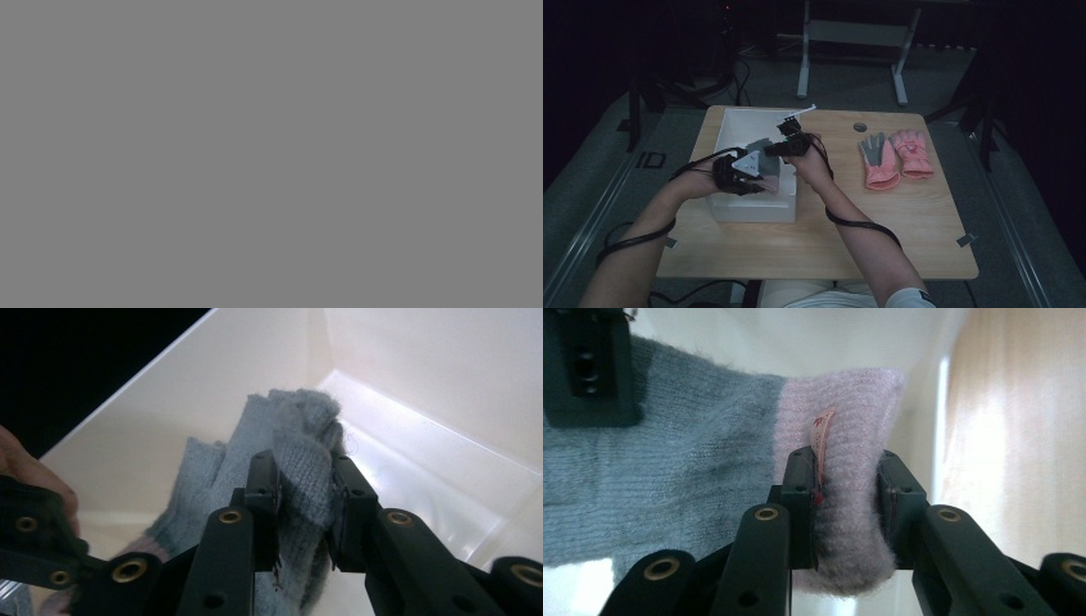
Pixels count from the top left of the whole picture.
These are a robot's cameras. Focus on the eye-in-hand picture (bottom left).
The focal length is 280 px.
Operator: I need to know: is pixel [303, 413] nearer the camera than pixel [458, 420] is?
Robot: yes
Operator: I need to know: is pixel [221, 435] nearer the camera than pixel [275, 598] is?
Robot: no
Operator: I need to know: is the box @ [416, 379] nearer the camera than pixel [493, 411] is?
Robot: no
